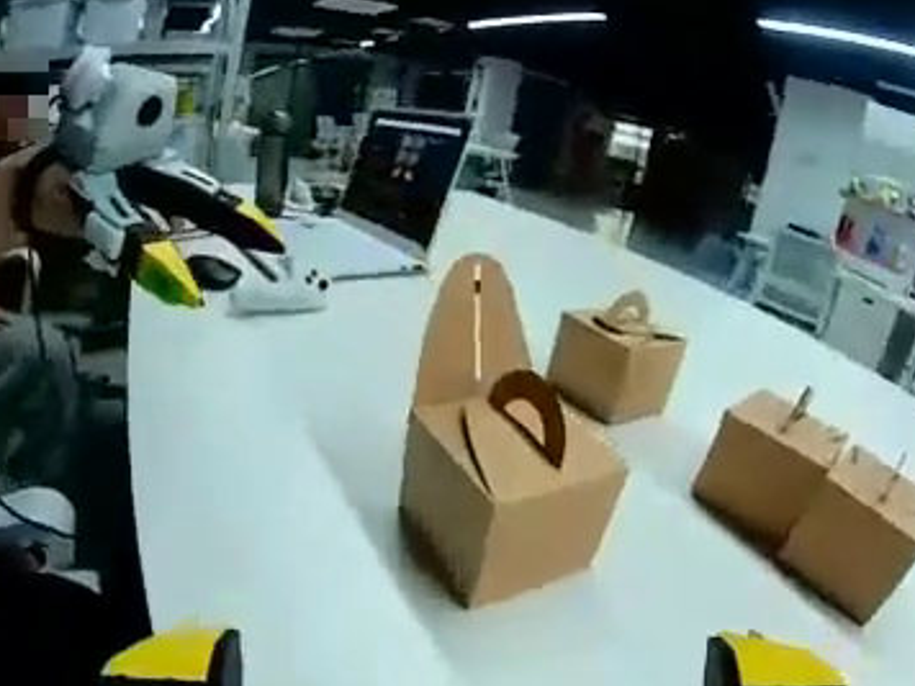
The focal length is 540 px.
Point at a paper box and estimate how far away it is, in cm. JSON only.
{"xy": [515, 484], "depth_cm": 26.8}
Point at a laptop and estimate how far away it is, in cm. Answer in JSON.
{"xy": [384, 227], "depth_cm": 92.3}
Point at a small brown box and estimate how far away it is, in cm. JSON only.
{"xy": [862, 530], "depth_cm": 29.7}
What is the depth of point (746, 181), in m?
4.518
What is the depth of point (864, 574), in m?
0.294
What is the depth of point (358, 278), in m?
0.782
